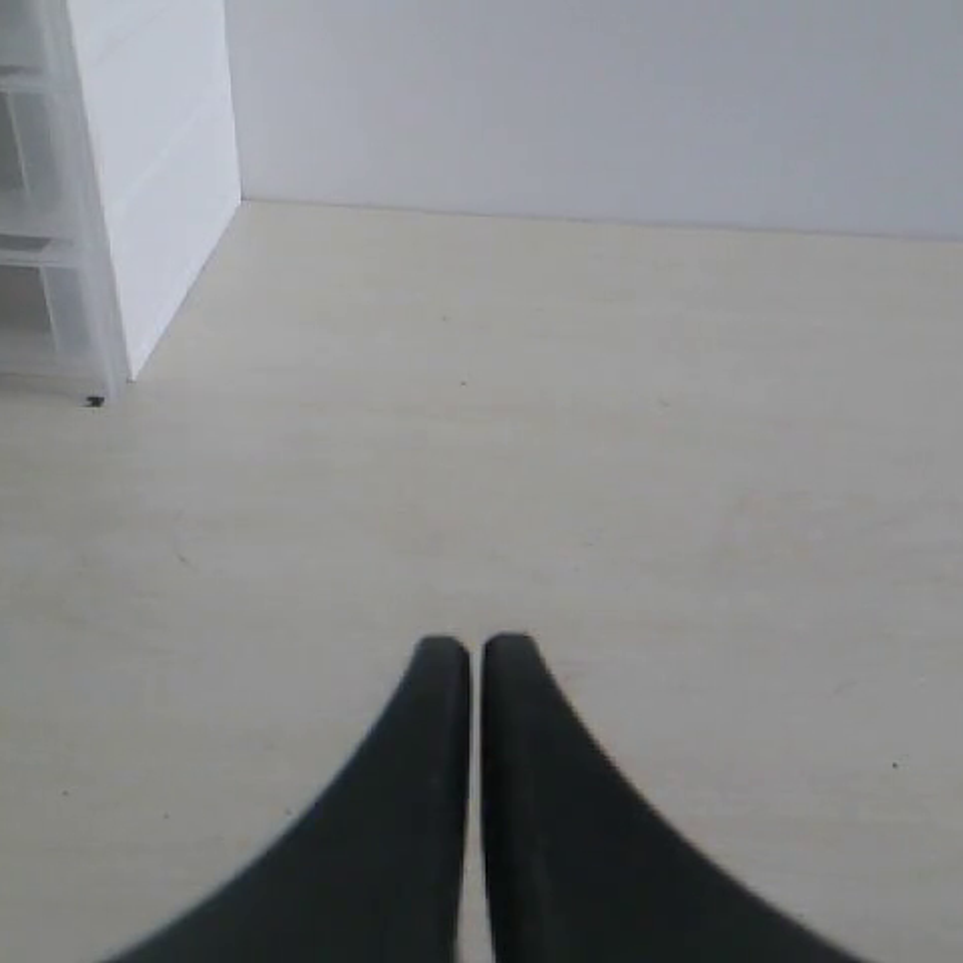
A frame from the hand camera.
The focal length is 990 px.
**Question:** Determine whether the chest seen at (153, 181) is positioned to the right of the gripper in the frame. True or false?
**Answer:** False.

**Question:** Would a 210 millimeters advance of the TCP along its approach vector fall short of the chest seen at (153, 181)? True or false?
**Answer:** True.

